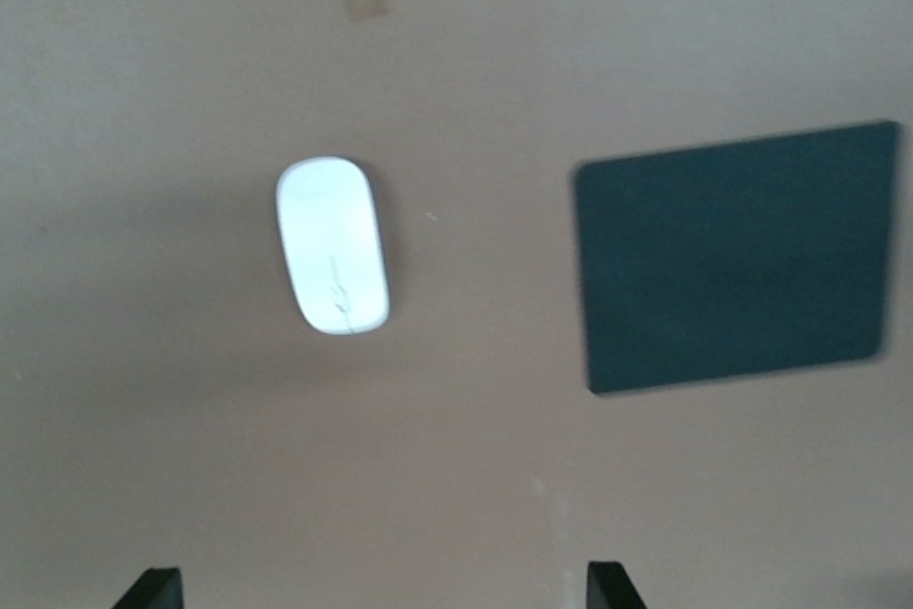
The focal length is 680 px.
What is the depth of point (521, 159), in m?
0.42
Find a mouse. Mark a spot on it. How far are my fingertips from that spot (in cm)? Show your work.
Where the fingertips would meet: at (388, 577), depth ≈ 16.4 cm
Mouse: at (326, 201), depth ≈ 42.6 cm
Ahead = object depth − fingertip depth = 42.6 − 16.4 = 26.2 cm
Right of the fingertips ≈ -5.5 cm
Down from the fingertips ≈ -13.6 cm
Distance = √(ahead² + right² + down²) = √(26.2² + (-5.5)² + (-13.6)²) = 30.0 cm
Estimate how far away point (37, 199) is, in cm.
43.1
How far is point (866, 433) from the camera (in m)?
0.49
